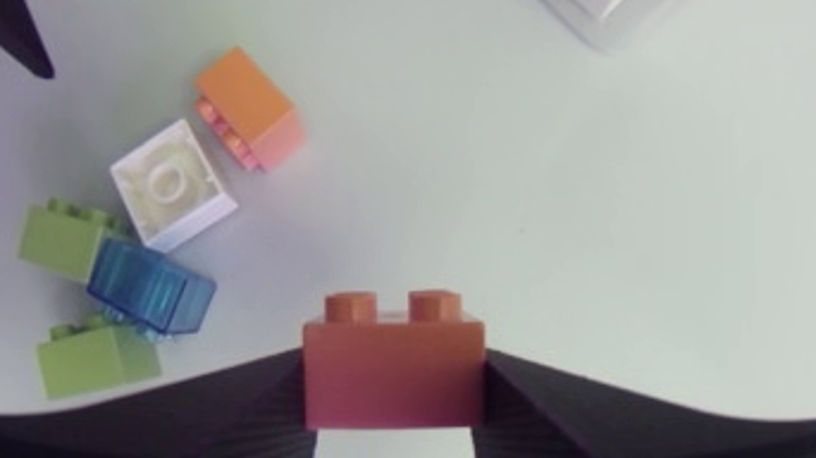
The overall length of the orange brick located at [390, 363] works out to 1.3 inches.
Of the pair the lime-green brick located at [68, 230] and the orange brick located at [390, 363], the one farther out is the lime-green brick.
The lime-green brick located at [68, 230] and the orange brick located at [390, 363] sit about 4.8 inches from each other.
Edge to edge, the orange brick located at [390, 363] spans 0.8 inches.
